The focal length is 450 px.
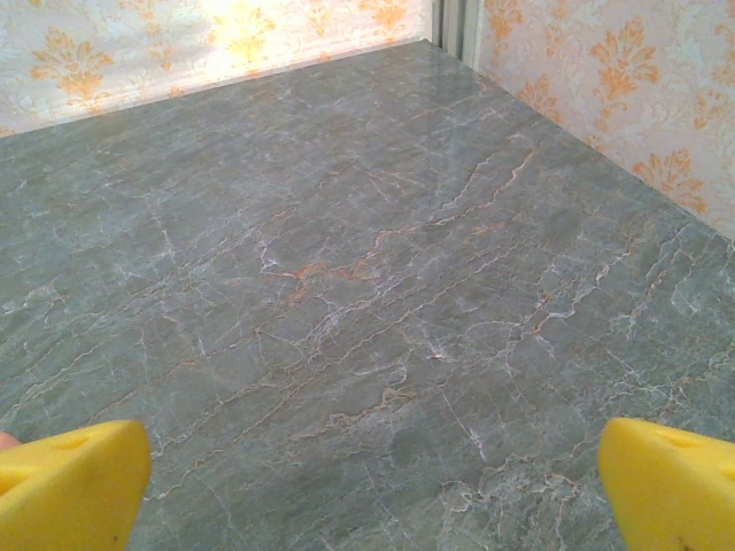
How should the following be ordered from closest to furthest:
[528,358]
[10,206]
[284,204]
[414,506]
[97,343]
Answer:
[414,506] < [528,358] < [97,343] < [284,204] < [10,206]

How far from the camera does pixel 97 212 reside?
11.10 inches

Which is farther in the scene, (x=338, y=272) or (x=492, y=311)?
(x=338, y=272)

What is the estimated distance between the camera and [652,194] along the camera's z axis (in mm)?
258

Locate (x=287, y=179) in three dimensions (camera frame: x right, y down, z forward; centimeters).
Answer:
(-5.5, -6.0, 29.2)

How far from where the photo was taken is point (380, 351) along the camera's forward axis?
0.196 m

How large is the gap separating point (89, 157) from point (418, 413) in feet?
1.018

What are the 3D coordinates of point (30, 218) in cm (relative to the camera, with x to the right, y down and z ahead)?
(-21.7, -3.4, 28.3)

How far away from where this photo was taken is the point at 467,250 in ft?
0.772

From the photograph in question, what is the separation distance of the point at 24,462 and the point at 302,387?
11.9cm

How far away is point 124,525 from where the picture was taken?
8.6 cm

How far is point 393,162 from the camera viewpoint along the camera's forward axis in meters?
0.298

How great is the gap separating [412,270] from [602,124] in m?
0.219

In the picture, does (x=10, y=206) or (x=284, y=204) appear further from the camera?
(x=10, y=206)

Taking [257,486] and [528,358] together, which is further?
[528,358]

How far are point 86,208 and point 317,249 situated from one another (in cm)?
16.2

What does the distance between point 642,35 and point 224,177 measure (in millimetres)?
289

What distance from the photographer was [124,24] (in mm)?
361

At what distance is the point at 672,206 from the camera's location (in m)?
0.250

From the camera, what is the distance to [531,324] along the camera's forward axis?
0.200 m

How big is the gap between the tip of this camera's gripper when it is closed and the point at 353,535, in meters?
0.075

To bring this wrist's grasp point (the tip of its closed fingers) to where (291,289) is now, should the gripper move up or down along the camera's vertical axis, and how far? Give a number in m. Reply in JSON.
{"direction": "up", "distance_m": 0.026}

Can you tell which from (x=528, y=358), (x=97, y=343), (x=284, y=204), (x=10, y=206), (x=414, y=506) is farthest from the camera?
(x=10, y=206)

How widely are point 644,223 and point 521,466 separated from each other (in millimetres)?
158

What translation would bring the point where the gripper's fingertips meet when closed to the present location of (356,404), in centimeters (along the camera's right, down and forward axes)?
(-0.7, 1.8, 8.6)

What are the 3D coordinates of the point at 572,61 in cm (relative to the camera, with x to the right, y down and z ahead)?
(15.6, -16.4, 34.7)

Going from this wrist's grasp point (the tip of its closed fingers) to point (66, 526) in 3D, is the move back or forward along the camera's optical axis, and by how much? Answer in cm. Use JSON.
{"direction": "back", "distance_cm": 2.3}
